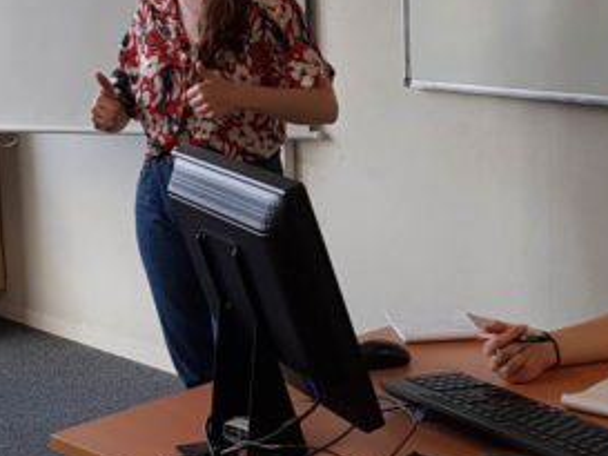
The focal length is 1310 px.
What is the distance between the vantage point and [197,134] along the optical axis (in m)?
2.92

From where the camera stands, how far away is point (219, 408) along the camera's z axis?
67.8 inches

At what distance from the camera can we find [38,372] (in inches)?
180

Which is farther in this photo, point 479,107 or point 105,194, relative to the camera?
point 105,194

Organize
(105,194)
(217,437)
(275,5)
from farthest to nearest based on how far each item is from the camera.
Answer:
(105,194)
(275,5)
(217,437)

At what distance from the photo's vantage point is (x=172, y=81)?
9.70 ft

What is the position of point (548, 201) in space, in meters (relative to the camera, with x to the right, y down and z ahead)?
(0.61, -0.07, 3.28)

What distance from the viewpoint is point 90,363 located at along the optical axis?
4.64 m

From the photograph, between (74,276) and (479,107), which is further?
(74,276)

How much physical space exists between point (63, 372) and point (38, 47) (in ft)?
3.72

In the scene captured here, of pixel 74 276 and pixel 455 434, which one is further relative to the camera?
pixel 74 276

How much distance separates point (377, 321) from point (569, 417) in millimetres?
2081

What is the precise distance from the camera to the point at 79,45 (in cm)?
410

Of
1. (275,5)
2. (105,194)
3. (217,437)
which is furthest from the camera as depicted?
(105,194)

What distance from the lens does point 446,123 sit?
3.49 meters

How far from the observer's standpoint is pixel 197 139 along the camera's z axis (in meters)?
2.93

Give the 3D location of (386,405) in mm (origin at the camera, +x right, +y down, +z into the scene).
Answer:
(116, 249, 1870)

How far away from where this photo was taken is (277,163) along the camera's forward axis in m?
3.19

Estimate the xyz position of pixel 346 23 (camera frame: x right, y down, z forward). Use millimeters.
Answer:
(120, -582, 3692)

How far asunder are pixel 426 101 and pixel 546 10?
0.52 metres

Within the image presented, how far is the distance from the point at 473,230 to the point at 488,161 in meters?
0.20

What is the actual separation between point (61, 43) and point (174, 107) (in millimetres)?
1316

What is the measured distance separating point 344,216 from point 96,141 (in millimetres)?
1178
